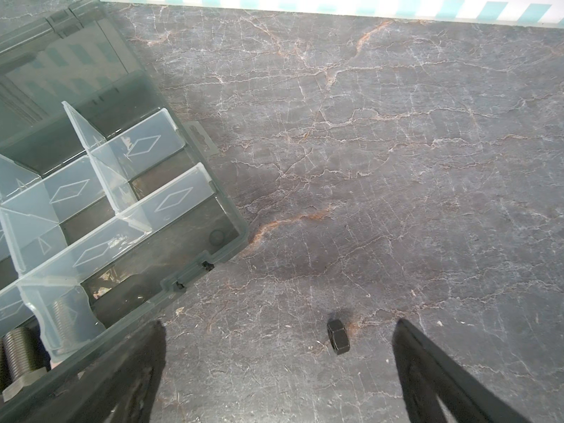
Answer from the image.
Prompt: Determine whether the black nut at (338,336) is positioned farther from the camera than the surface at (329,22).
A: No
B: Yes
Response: A

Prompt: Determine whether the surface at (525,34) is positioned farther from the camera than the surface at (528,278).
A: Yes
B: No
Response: A

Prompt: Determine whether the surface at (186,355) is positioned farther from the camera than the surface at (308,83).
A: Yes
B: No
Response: B

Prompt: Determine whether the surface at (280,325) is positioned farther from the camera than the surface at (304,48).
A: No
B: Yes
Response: A

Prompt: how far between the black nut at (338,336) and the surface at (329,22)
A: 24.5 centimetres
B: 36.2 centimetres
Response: B

